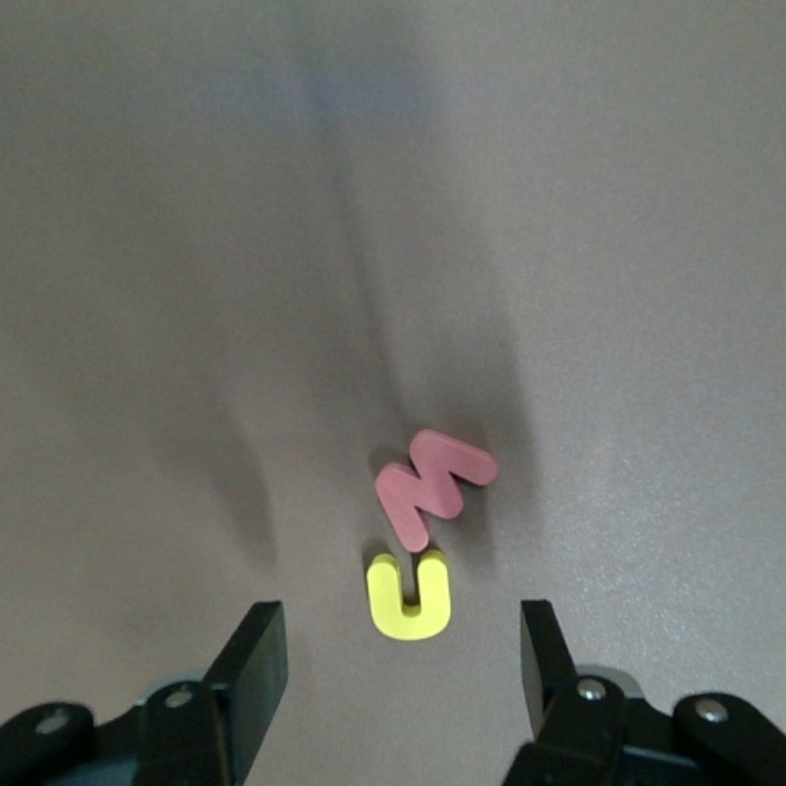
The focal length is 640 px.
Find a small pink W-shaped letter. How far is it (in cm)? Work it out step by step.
Position in the image: (405, 492)
Edge pixels: (390, 521), (468, 443)
Span in pixels = √((468 - 390)² + (521 - 443)²) = 110 px
Real span ≈ 3.1 cm
Distance = focal length · real span / span in pixels = 640 · 3.1 / 110 = 18.0 cm
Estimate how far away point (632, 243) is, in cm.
18.0
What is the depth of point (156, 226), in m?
0.182
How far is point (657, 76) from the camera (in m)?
0.175
